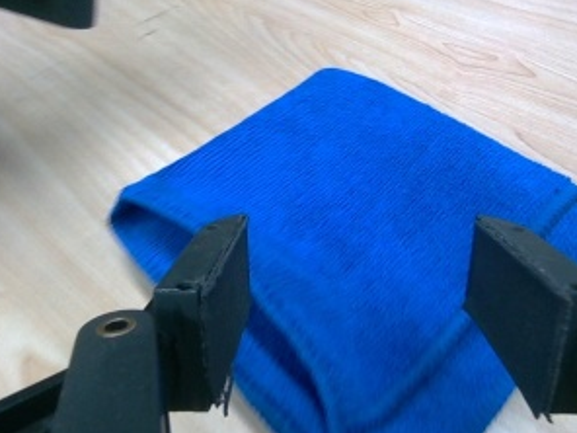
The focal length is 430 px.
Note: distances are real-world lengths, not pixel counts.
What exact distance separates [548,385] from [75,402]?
7.3 cm

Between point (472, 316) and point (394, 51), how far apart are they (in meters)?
0.215

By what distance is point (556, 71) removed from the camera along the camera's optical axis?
0.762 feet

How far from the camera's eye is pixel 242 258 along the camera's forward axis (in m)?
0.095

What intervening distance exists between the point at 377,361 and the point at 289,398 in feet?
0.099

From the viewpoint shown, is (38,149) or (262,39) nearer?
(38,149)

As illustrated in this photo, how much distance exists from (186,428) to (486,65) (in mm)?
245

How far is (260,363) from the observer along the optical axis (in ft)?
0.468

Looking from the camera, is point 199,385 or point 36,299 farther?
point 36,299

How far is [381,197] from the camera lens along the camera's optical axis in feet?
0.575

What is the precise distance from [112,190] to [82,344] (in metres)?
0.180

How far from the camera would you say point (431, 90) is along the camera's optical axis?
23.8 centimetres

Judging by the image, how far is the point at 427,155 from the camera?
177mm

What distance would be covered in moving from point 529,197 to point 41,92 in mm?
308

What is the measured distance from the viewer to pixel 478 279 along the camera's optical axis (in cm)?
9.3

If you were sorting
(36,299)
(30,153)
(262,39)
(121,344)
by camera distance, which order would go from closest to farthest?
(121,344), (36,299), (30,153), (262,39)

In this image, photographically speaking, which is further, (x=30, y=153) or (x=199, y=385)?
(x=30, y=153)

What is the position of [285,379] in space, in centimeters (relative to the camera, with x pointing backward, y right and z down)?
(-13.8, -0.1, 5.3)

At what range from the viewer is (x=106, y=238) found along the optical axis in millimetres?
210

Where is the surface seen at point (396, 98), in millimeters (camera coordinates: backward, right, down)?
(-200, 52, -57)

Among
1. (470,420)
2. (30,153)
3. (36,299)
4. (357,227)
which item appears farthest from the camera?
(30,153)

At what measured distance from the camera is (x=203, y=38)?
1.029ft

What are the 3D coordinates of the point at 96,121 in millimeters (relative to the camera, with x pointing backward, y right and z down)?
(-271, -118, -58)
